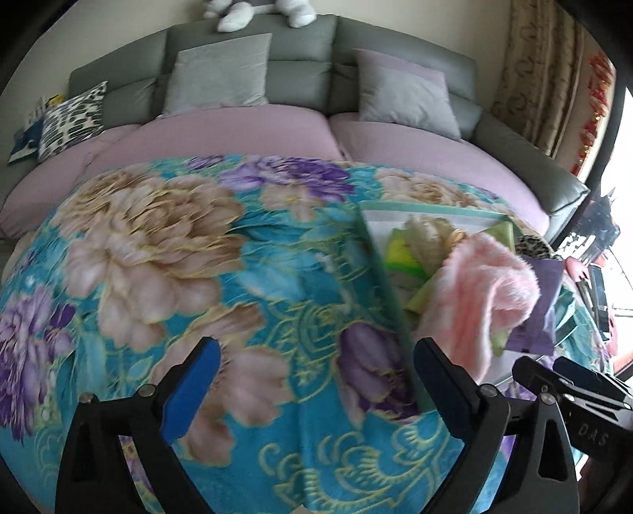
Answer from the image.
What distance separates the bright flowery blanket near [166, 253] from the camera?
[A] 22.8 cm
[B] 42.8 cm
A
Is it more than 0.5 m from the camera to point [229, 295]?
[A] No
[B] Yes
A
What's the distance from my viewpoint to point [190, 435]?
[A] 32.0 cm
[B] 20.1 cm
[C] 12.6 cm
C
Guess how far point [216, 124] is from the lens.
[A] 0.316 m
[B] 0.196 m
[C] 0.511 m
C
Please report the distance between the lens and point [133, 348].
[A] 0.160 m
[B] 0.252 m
A
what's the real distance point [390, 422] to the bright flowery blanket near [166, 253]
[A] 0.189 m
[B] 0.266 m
B
